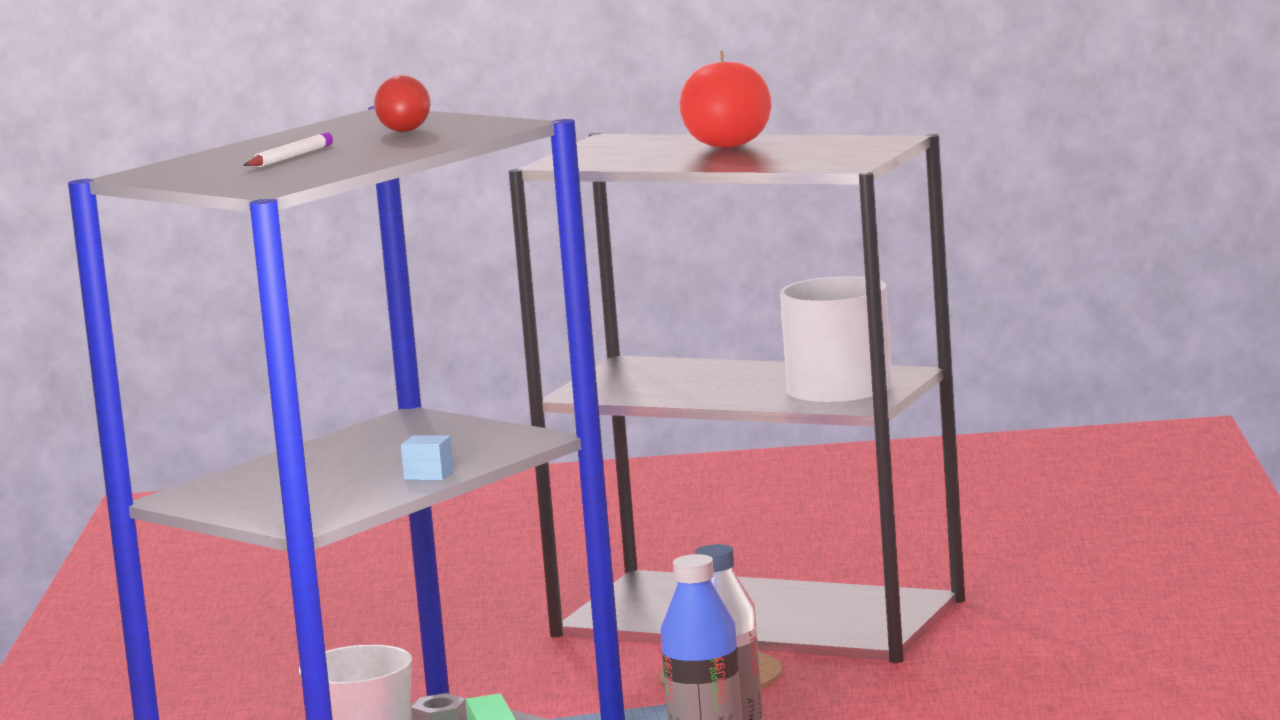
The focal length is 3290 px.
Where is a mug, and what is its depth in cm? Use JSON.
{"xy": [830, 339], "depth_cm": 273.8}
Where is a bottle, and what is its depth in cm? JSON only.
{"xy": [699, 647], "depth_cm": 247.1}
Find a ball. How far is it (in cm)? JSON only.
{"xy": [402, 103], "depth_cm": 246.6}
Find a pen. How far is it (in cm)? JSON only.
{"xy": [290, 150], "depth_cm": 241.5}
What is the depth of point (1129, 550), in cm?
298.3
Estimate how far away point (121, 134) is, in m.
5.143
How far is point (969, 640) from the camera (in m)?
2.781
